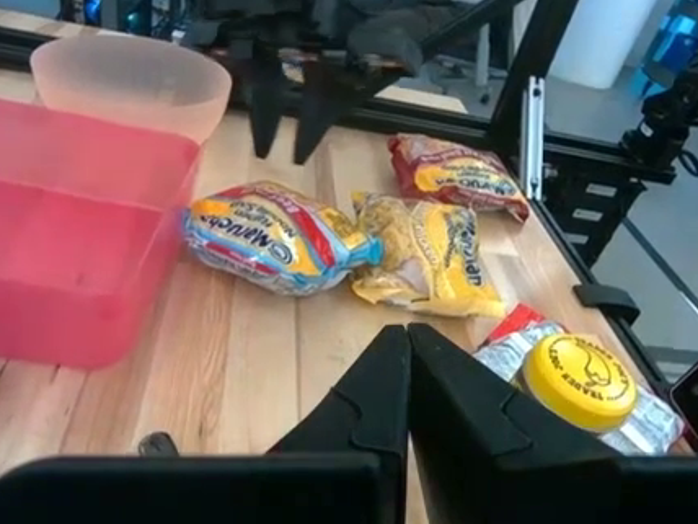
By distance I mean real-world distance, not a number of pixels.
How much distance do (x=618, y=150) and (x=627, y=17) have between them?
3.617 m

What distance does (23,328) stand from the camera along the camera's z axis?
29.1 centimetres

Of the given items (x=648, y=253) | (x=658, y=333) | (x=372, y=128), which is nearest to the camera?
(x=372, y=128)

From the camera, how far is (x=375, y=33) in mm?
340

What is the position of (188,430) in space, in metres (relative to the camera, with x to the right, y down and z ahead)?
(-0.088, 0.092, 0.292)

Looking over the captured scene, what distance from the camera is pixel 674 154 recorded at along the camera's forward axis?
2.387 feet

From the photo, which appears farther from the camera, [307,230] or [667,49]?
[667,49]

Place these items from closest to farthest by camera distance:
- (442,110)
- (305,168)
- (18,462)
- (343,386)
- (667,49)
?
(343,386), (18,462), (305,168), (442,110), (667,49)

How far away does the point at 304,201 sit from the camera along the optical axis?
40.9 cm

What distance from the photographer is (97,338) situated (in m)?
0.296

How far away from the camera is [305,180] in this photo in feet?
1.760

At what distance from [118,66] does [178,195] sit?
0.252 metres

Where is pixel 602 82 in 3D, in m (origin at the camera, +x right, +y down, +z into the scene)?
(1.906, -1.348, 3.879)

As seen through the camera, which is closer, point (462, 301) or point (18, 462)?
point (18, 462)

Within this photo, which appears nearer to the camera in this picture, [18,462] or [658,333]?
[18,462]

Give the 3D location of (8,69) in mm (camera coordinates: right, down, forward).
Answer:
(-372, -211, 581)

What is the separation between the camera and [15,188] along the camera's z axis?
42.3 cm

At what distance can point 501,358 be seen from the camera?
1.140ft

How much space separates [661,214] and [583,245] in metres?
2.376

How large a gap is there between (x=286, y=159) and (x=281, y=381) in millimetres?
296

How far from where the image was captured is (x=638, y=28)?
3.681 m

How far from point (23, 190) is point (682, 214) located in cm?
318.5

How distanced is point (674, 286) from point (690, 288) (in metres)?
0.066
